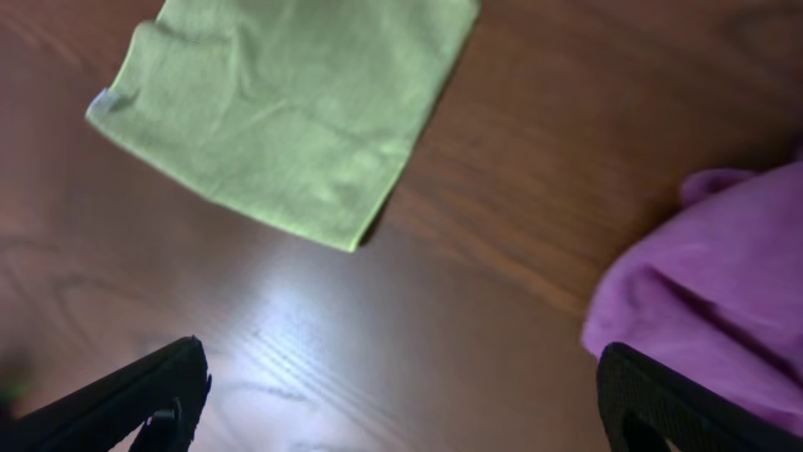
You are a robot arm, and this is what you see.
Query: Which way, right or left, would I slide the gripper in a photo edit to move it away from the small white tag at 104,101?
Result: right
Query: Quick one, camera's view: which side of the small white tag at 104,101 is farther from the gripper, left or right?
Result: left
